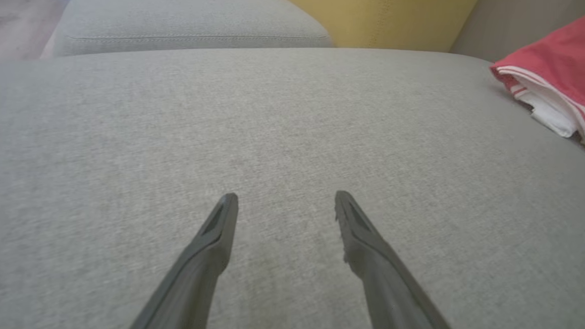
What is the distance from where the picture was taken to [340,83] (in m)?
0.26

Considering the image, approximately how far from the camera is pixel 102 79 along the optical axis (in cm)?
20.0

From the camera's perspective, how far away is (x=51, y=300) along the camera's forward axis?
0.08 metres

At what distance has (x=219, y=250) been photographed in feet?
0.25

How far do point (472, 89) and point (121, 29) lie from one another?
1.728 ft

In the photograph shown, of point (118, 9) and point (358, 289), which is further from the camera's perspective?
point (118, 9)

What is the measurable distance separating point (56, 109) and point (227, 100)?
117 mm

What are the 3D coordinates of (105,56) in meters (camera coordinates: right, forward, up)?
(-0.190, 0.244, 0.110)

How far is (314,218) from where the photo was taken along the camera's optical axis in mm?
130

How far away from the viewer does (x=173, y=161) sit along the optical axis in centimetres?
14.1

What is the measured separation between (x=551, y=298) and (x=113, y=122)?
0.927 feet

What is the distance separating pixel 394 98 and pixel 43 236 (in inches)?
10.86

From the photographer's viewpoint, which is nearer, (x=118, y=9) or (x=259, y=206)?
(x=259, y=206)

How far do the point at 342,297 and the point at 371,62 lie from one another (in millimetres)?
306

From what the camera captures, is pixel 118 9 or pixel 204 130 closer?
pixel 204 130

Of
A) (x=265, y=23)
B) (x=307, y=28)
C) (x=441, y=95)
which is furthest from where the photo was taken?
(x=307, y=28)

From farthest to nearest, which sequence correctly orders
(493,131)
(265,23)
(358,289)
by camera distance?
1. (265,23)
2. (493,131)
3. (358,289)

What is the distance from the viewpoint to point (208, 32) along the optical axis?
0.45 m

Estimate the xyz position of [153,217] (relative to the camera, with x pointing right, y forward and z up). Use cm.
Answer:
(-6.7, 11.4, -2.5)

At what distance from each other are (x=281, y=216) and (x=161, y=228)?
5.8 cm

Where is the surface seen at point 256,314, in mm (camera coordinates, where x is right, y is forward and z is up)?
(-14, 95, -60)

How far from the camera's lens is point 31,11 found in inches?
51.04

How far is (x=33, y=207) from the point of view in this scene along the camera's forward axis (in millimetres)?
107
